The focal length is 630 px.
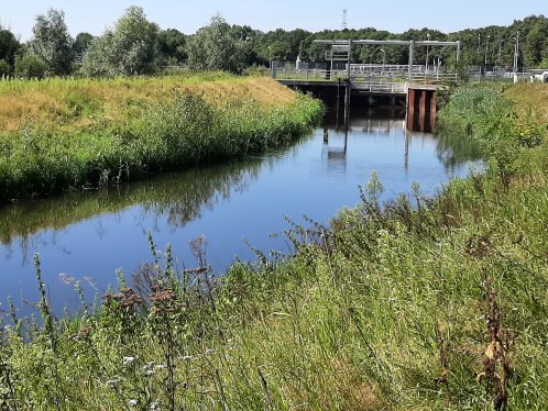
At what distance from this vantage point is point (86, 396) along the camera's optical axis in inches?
140

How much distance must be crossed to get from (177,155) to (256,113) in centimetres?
1014

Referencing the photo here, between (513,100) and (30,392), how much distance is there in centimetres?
3119

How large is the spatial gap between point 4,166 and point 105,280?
22.2ft

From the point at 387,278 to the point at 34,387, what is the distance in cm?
268

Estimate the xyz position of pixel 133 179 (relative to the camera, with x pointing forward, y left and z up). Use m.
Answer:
(17.52, 3.96, 0.73)

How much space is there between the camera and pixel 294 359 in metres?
3.58

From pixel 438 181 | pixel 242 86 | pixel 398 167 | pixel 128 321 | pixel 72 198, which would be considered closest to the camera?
pixel 128 321

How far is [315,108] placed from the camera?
129 ft

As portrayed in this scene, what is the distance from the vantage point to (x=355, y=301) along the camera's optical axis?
15.1ft

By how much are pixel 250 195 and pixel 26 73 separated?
79.4ft

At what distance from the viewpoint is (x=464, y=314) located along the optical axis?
155 inches

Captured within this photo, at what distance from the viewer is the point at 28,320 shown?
7021 mm

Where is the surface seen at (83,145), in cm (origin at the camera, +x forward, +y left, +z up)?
(1744, 543, 170)

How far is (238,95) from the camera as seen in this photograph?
34.4 m

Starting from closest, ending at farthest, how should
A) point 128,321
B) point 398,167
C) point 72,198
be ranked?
point 128,321 → point 72,198 → point 398,167

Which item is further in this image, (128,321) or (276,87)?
(276,87)

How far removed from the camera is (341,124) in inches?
1602

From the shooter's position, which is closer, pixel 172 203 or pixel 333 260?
pixel 333 260

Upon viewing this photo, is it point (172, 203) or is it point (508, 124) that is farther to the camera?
point (508, 124)

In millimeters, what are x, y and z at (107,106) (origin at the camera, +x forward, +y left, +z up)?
(23249, 6327, 3771)

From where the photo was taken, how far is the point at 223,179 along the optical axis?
18.4 metres

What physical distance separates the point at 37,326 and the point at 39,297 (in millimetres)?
2425
